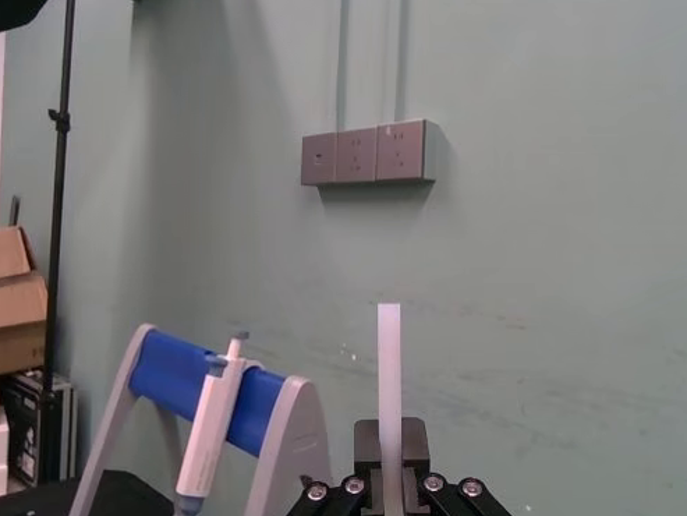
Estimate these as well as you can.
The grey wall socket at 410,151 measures 8.4cm across.
